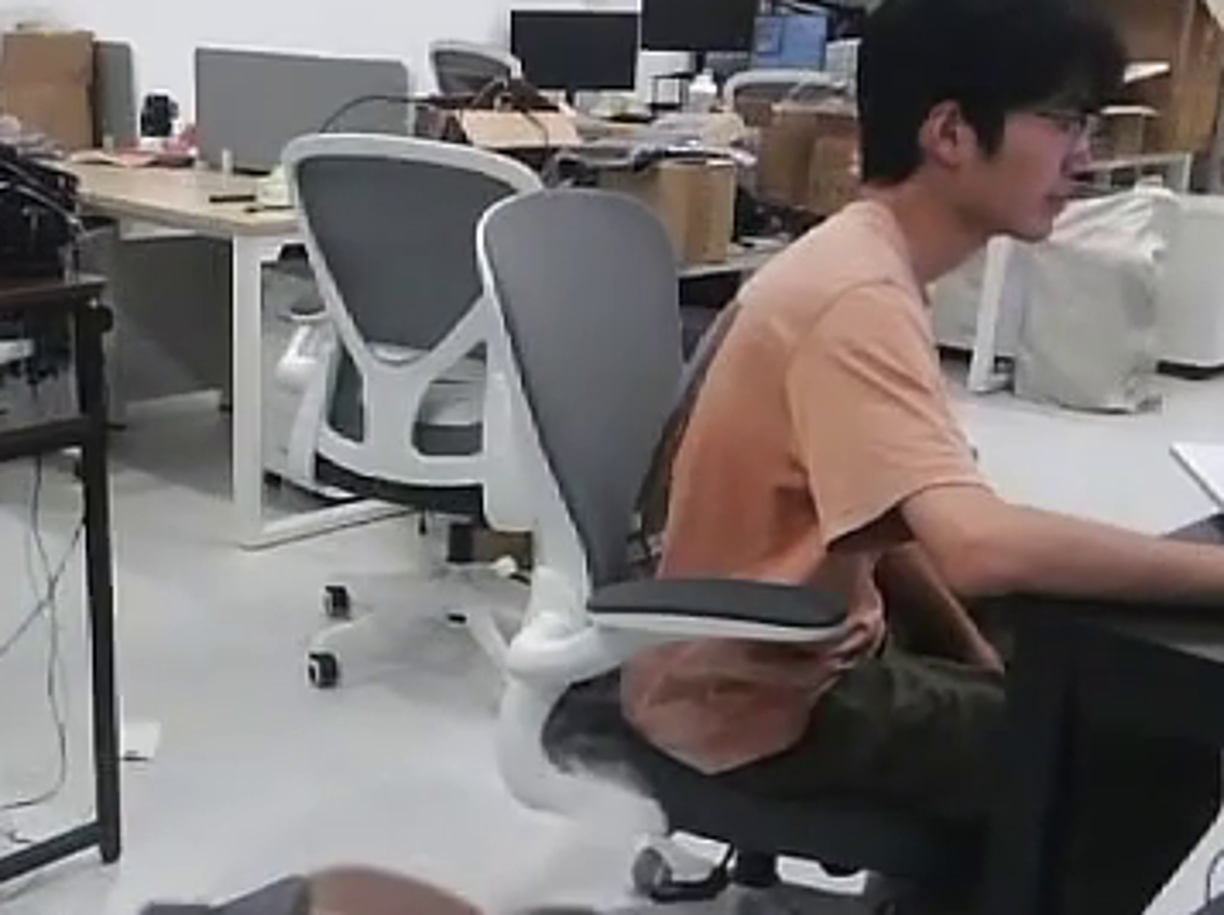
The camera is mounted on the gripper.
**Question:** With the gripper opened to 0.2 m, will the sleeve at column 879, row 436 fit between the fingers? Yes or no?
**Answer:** yes

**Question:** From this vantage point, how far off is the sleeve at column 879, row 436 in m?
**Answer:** Depth: 1.49 m.

